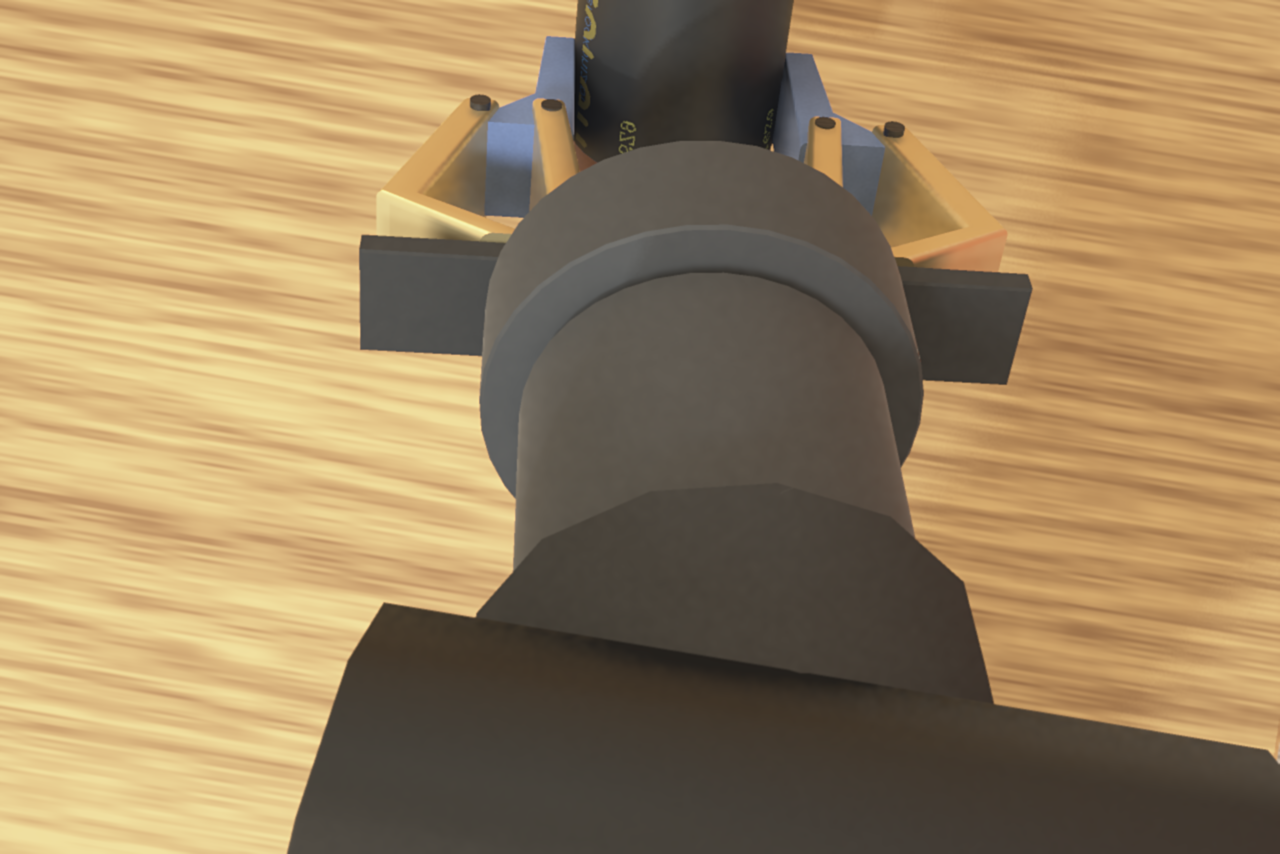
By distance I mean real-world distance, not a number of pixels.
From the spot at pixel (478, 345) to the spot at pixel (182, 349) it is 26.7 cm.
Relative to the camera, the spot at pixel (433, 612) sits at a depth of 23.2 cm.
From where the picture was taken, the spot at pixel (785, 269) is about 31.6 cm away.
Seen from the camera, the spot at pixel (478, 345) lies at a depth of 36.1 cm.
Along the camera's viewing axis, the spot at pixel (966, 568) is 59.8 cm out.
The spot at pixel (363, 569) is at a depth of 59.8 cm.
